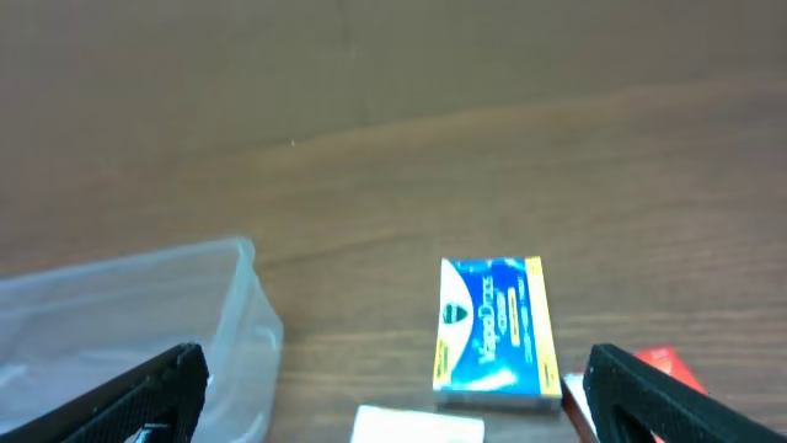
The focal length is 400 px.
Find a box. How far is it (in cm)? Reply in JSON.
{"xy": [496, 361], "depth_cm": 26.6}
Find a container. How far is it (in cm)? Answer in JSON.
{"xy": [94, 315], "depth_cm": 37.5}
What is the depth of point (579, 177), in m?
0.43
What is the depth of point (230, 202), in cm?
53.6
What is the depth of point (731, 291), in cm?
29.9
